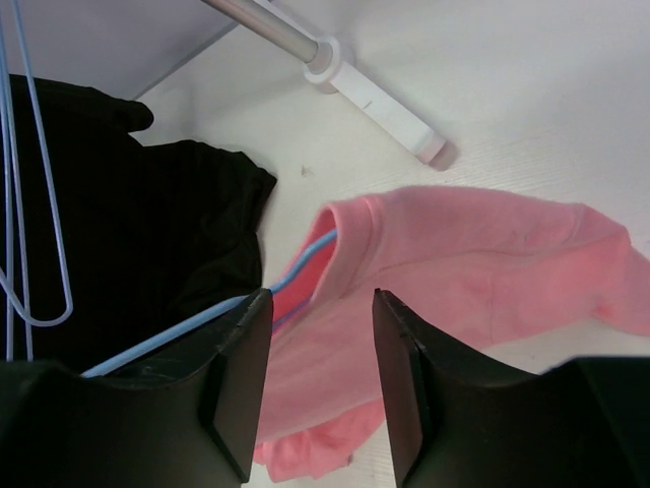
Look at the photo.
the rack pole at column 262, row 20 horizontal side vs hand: Left.
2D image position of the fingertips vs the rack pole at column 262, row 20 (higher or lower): Lower.
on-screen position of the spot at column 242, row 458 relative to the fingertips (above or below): Below.
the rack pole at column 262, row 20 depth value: 37 centimeters.
